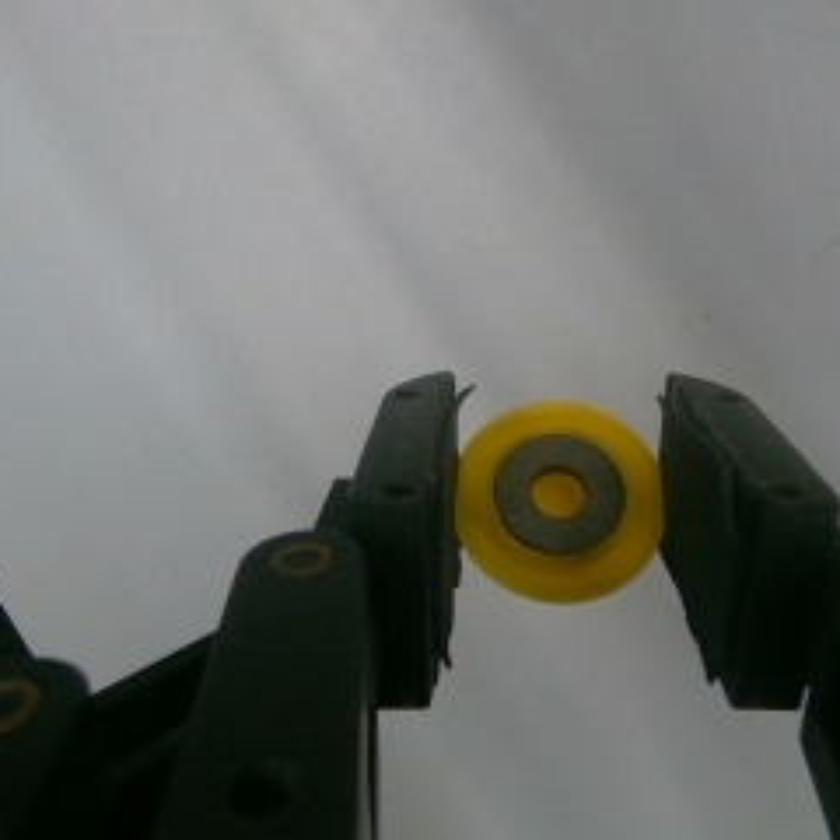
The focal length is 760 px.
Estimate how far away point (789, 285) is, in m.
0.182
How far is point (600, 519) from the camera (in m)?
0.092
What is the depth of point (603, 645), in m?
0.178
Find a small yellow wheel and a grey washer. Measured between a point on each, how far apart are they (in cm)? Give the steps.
Small yellow wheel: at (558, 516), depth ≈ 9.3 cm
Grey washer: at (554, 453), depth ≈ 9.3 cm
Gap in the image plane ≈ 0.8 cm
Depth gap = 9.3 − 9.3 = 0.0 cm
Distance = √(gap in the image plane² + depth gap²) = √(0.8² + 0.0²) = 0.8 cm
